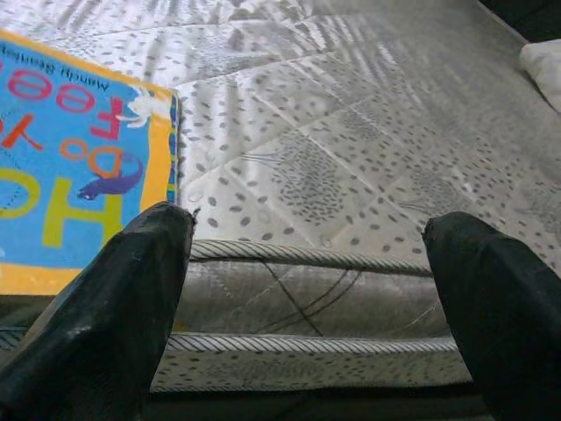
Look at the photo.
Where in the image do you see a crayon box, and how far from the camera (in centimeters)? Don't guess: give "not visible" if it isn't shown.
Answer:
not visible
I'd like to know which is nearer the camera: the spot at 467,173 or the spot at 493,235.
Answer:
the spot at 493,235
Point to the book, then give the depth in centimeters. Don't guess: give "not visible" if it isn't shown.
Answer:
70,193, 20.8 cm
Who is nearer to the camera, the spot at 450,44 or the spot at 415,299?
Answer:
the spot at 415,299
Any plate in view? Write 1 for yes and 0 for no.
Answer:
0
